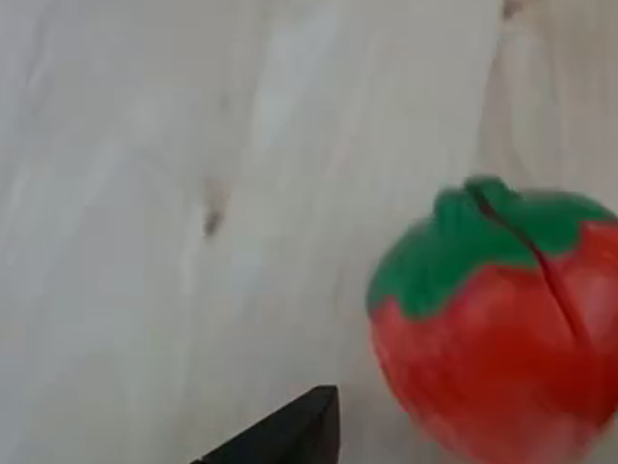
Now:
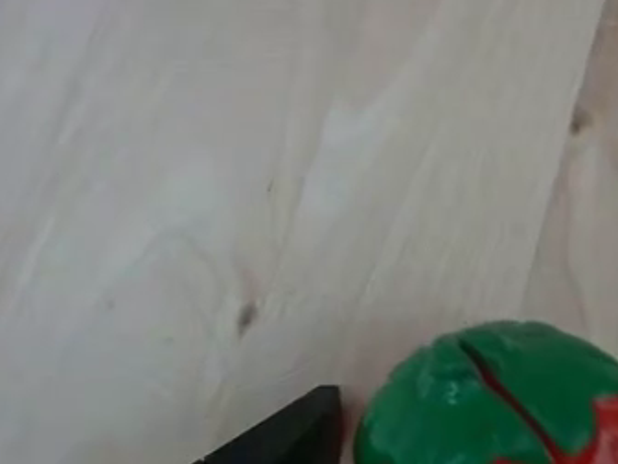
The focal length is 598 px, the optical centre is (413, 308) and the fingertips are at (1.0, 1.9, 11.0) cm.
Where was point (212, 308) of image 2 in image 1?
[181, 219]
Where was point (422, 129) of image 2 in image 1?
[361, 33]
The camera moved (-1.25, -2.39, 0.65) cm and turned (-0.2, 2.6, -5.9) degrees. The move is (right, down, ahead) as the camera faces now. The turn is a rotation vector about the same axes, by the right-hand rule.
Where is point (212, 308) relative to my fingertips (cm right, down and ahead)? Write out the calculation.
Match in image 1: (181, 219)
Lens distortion: small
Without the rotation = (181, 219) rotated by (0.2, -2.6, 5.9) degrees = (160, 190)
Shift in y = 190 − 308 = -118 px
Pixels from centre = 190 − 308 = -118 px
Depth = (focal length × move down − pixels from centre × move ahead) ÷ shift = (598 × (-2.39) − (-118) × 0.65) ÷ (-118) = (-1429.22 − (-76.7)) ÷ (-118) = -1352.52 ÷ (-118) = 11.5 cm
Right of the camera = (x − centre x) × depth ÷ focal length = (212 − 413) × 11.5 ÷ 598 = -3.9 cm
Down from the camera = (y − centre y) × depth ÷ focal length = (308 − 308) × 11.5 ÷ 598 = 0.0 cm
Offset = (right, down, depth) − fingertips = (-3.9, 0.0, 11.5) − (1.0, 1.9, 11.0) = (-4.9, -1.9, 0.5) cm
Between the fingers? maybe
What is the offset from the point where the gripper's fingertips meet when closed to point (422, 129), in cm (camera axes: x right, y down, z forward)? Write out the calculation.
Match in image 1: (361, 33)
Lens distortion: small
Without the rotation = (361, 33) rotated by (0.2, -2.6, 5.9) degrees = (362, 24)
Shift in y = 24 − 129 = -105 px
Pixels from centre = 24 − 308 = -284 px
Depth = (focal length × move down − pixels from centre × move ahead) ÷ shift = (598 × (-2.39) − (-284) × 0.65) ÷ (-105) = (-1429.22 − (-184.6)) ÷ (-105) = -1244.62 ÷ (-105) = 11.9 cm
Right of the camera = (x − centre x) × depth ÷ focal length = (422 − 413) × 11.9 ÷ 598 = 0.2 cm
Down from the camera = (y − centre y) × depth ÷ focal length = (129 − 308) × 11.9 ÷ 598 = -3.6 cm
Offset = (right, down, depth) − fingertips = (0.2, -3.6, 11.9) − (1.0, 1.9, 11.0) = (-0.8, -5.5, 0.9) cm
Between the fingers? no
